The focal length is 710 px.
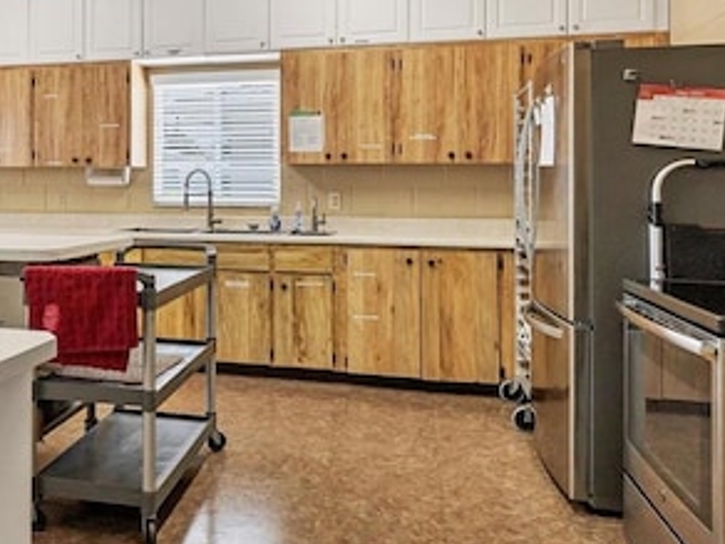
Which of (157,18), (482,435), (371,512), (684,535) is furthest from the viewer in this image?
(157,18)

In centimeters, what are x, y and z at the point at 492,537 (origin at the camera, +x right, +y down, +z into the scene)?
(43, 94, 283)

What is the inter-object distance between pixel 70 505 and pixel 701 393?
2.23m

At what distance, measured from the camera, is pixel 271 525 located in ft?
9.02

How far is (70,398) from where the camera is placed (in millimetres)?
2471

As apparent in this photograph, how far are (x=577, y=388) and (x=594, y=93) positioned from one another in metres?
1.14

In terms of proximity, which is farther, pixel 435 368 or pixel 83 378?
pixel 435 368

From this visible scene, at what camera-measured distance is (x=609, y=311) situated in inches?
117

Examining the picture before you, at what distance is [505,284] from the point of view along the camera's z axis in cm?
452

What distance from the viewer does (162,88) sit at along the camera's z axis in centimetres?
522

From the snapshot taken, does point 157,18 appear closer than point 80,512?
No

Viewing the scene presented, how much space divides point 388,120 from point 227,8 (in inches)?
54.3

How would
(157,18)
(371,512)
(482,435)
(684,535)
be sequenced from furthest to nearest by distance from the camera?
1. (157,18)
2. (482,435)
3. (371,512)
4. (684,535)

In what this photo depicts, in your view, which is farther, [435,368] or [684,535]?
[435,368]

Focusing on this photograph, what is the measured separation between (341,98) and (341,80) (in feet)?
0.38

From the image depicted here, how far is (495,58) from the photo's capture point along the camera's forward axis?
460cm

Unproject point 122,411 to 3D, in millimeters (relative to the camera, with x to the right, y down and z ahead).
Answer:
(-1188, 685, 3439)

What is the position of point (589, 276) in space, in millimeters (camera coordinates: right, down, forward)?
(832, 1, 2963)

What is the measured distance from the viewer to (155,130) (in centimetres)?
527

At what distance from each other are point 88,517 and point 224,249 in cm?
223

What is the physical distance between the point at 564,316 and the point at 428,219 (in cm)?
211

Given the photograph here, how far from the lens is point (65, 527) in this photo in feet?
8.51

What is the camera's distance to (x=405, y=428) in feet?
13.0
